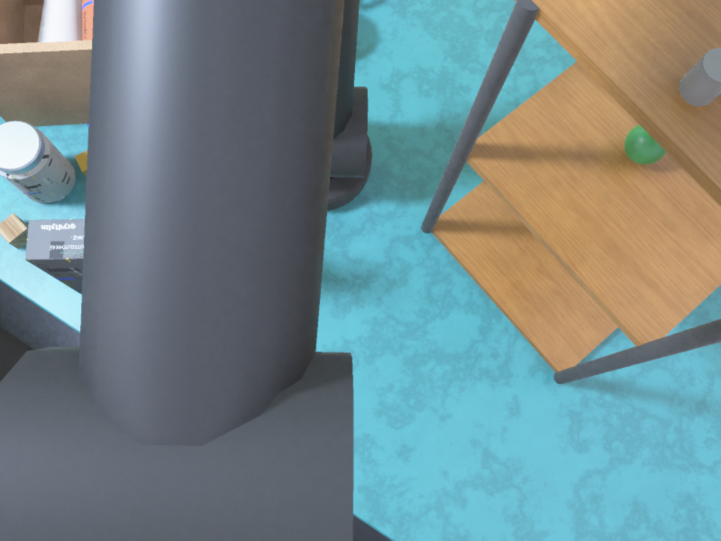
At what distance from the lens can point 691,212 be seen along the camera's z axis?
650 millimetres

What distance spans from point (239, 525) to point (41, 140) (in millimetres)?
708

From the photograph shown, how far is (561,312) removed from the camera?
2.804ft

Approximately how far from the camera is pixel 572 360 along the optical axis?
33.04 inches

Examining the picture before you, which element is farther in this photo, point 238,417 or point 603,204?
point 603,204

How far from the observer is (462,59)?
37.60 inches

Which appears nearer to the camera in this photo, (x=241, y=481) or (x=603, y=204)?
(x=241, y=481)

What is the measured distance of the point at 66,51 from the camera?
742mm

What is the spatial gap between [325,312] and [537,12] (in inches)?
19.60

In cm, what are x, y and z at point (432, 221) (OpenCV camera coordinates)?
(9.0, -6.2, 83.7)

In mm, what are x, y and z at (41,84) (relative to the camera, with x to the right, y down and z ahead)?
(-384, -224, 800)

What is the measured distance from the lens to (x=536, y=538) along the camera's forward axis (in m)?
0.793

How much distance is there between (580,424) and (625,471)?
0.076m

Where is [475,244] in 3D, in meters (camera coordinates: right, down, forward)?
(0.151, -0.034, 0.872)

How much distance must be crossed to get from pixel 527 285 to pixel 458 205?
13.9 cm

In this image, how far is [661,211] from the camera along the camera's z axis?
649mm

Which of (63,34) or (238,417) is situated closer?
(238,417)

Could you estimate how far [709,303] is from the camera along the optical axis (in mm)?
879

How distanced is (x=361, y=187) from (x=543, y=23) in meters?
0.461

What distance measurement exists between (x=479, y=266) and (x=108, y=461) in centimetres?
70.4

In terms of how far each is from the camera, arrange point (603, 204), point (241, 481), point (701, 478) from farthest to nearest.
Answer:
1. point (701, 478)
2. point (603, 204)
3. point (241, 481)

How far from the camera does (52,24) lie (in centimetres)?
86.4

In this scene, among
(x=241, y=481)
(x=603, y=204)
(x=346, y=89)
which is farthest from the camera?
(x=346, y=89)
